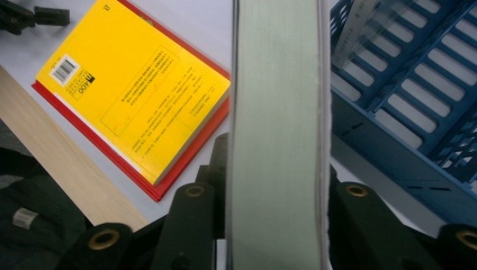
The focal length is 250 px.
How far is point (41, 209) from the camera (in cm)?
43.3
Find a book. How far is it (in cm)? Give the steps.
Pixel: (133, 86)
Edge pixels: (93, 142), (178, 37)
Apparent size = sqrt((178 - 93)^2 + (142 - 37)^2) = 135 px
Real size ≈ 17.2 cm
Distance from the camera = focal length * real size / apparent size = 250 * 17.2 / 135 = 31.9 cm
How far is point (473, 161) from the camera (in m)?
0.19
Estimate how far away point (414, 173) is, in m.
0.21
